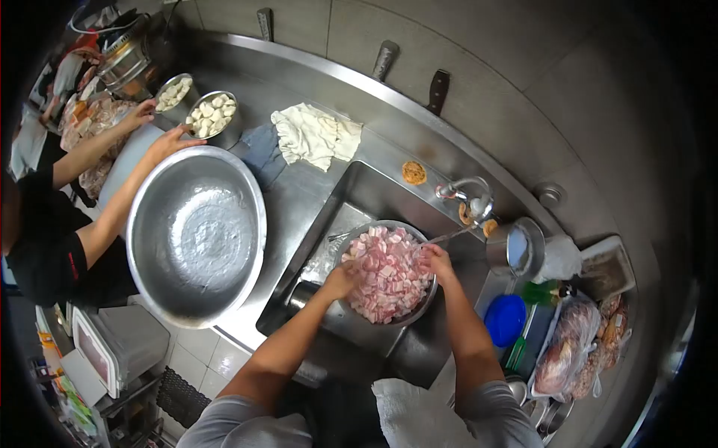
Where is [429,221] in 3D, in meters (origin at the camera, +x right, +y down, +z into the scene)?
(0.285, -0.023, 0.854)

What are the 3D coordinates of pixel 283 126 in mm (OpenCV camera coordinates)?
(-187, -264, 542)

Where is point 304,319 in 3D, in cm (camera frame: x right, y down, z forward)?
(-10.6, 19.5, 45.3)

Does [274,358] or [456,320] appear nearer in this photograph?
[274,358]

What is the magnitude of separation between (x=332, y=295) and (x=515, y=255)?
1.696 feet

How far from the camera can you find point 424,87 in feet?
1.363

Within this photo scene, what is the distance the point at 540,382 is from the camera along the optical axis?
0.382 meters

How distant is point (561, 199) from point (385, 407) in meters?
0.631

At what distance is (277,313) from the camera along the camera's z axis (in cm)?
73.6

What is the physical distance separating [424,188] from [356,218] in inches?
14.53

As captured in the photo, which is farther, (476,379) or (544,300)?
(544,300)

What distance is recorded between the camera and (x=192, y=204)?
1.647 feet

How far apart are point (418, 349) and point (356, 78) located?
942mm

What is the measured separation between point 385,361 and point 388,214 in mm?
605

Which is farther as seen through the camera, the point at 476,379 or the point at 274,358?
the point at 274,358

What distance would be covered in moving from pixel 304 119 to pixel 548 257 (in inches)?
31.40

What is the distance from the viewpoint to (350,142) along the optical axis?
23.50 inches

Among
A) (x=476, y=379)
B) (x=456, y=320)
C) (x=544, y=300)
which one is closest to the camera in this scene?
(x=476, y=379)

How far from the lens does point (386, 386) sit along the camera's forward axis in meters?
0.236

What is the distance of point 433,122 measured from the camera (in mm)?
466

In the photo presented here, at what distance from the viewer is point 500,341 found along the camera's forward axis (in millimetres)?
541

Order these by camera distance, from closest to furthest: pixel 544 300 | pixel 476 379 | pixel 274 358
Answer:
pixel 476 379, pixel 274 358, pixel 544 300

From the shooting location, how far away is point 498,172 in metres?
0.490
